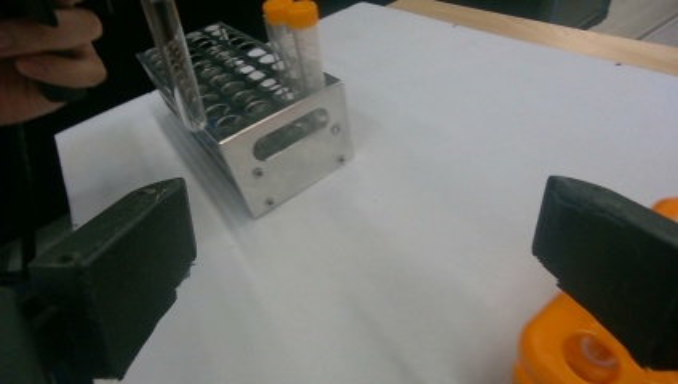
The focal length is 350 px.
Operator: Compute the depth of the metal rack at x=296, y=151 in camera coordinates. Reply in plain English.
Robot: The distance between the lens and the metal rack at x=296, y=151 is 10.3 in.
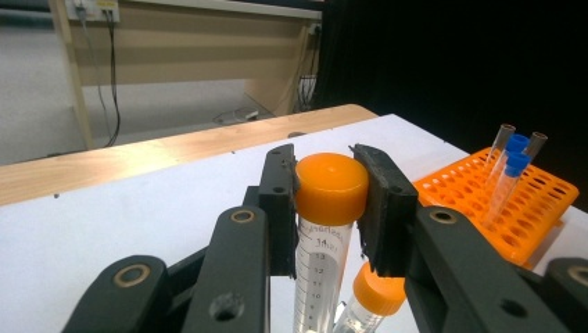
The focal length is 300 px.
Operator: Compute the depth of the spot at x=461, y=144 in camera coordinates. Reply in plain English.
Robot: The distance between the lens and the spot at x=461, y=144 is 44.1 in.
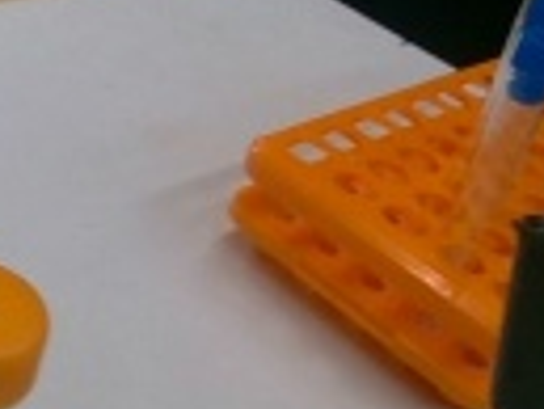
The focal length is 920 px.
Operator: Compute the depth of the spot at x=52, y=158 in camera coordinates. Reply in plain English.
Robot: The distance between the lens and the spot at x=52, y=158 is 15.1 in.
